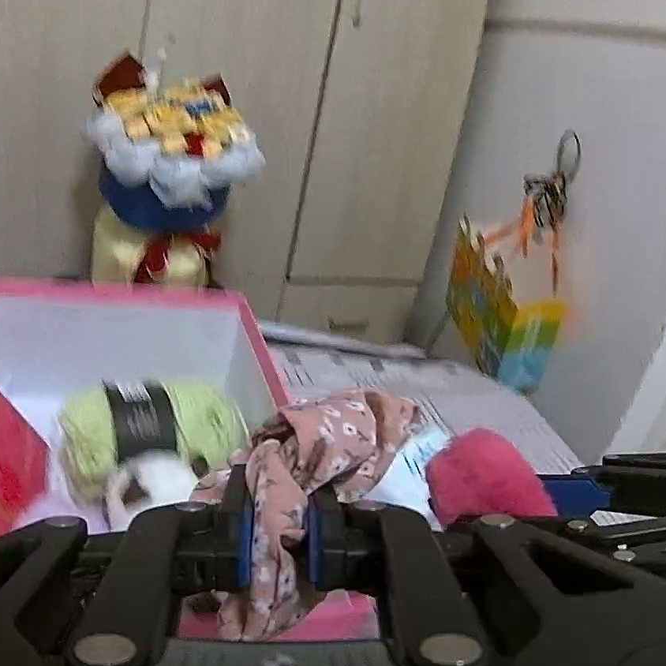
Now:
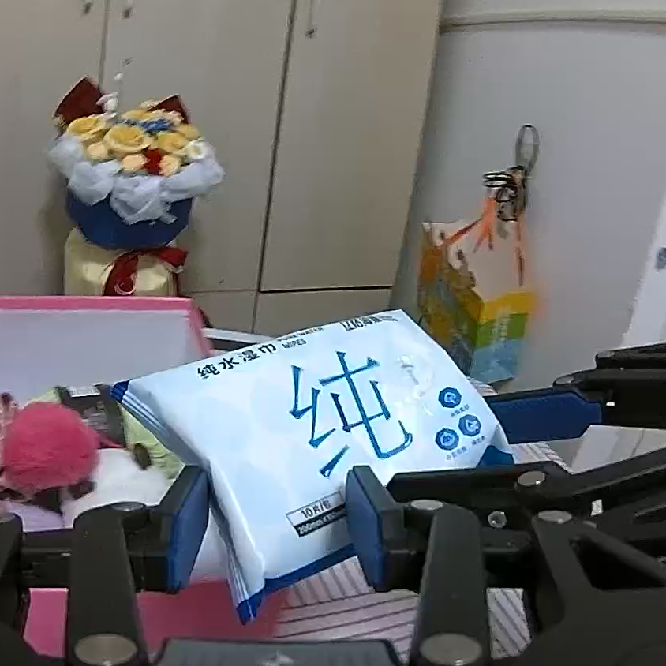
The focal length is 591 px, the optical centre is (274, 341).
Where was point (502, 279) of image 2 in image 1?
[535, 286]
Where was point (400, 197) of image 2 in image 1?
[434, 194]
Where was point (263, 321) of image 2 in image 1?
[288, 311]
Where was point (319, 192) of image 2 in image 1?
[354, 184]
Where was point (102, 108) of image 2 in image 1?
[144, 85]
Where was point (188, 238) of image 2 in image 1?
[221, 223]
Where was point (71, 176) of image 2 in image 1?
[109, 154]
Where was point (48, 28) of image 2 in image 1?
out of view
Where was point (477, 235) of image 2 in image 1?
[515, 241]
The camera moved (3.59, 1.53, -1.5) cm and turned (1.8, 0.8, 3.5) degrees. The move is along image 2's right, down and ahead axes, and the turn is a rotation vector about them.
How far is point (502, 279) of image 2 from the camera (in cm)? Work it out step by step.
In image 1: (535, 286)
Lens distortion: too large to triangulate
Depth: about 93.6 cm
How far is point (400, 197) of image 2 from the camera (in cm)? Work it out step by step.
In image 1: (434, 194)
Lens distortion: too large to triangulate
Depth: about 129.4 cm
